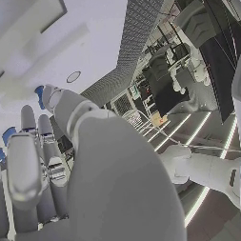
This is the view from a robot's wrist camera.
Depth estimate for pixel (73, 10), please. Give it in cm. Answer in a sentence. The camera is 8.4 cm from pixel (73, 10).
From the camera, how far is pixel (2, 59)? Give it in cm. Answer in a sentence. I'd estimate 5.1 cm.
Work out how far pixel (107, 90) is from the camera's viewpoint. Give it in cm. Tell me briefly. 42.6 cm.
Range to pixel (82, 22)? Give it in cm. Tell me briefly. Close to 10.3 cm.
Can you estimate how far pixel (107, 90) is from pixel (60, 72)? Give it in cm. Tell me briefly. 29.1 cm or so.
